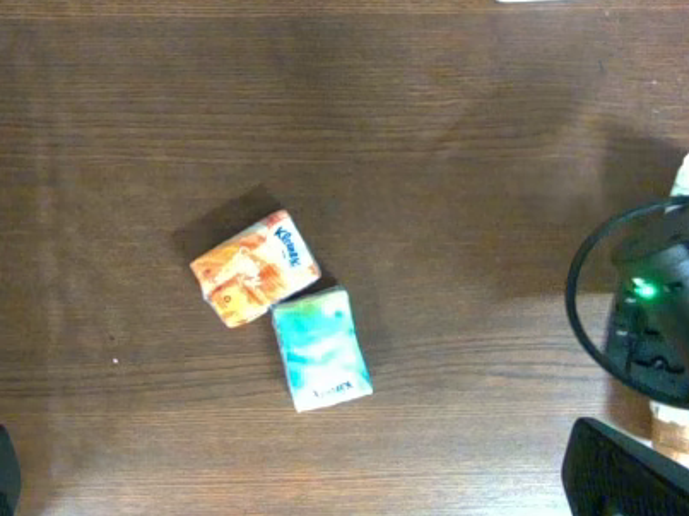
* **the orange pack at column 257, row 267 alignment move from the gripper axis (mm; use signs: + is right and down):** (-26, 98)
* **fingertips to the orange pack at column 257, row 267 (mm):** 280
